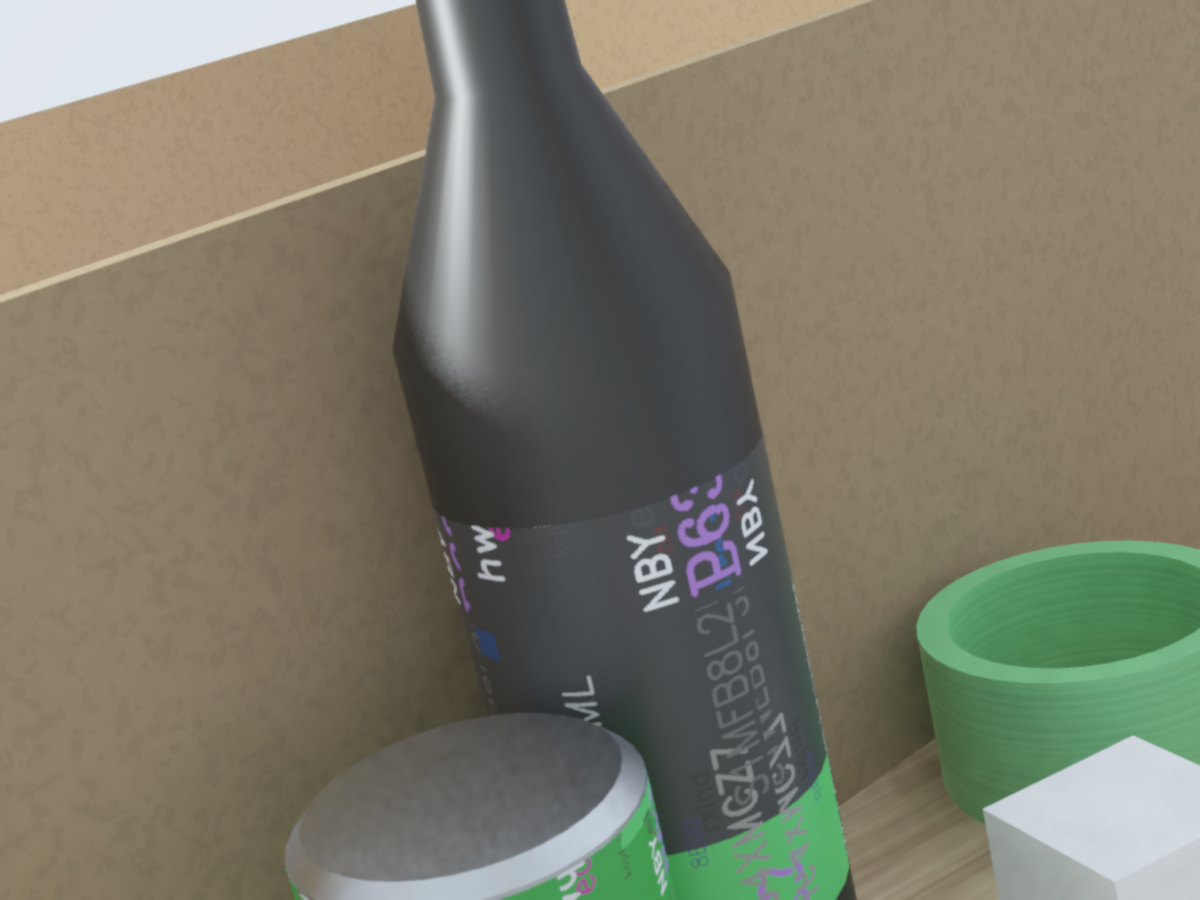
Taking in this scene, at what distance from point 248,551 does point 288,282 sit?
6.0 cm

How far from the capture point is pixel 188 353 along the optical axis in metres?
0.425

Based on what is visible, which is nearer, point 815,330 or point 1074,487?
point 815,330

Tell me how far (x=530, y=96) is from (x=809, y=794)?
16.8cm

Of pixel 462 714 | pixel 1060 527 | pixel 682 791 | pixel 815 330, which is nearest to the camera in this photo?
pixel 682 791

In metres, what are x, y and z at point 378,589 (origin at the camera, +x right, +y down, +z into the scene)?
(-0.052, 0.033, 0.463)

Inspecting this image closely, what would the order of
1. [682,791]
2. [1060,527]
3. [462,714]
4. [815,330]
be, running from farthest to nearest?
[1060,527] > [815,330] > [462,714] > [682,791]

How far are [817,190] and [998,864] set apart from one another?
0.191m

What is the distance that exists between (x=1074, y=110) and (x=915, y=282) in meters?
0.091

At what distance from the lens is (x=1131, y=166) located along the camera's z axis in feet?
2.113

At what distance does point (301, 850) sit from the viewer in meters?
0.385

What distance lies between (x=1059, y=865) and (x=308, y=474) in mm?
191

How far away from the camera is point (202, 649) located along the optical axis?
434 millimetres

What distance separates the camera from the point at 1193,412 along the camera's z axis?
2.235 ft

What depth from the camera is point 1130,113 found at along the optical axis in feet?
2.103

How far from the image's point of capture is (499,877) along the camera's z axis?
36.2cm

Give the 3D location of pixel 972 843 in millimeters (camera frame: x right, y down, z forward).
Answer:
(102, 108, 543)

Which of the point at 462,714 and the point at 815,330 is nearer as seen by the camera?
the point at 462,714

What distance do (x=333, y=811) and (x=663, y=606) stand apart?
8.0cm

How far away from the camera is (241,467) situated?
1.430 ft

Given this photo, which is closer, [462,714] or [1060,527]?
[462,714]

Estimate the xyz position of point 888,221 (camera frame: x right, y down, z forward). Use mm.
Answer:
(83, -66, 569)

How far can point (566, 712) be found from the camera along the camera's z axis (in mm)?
426
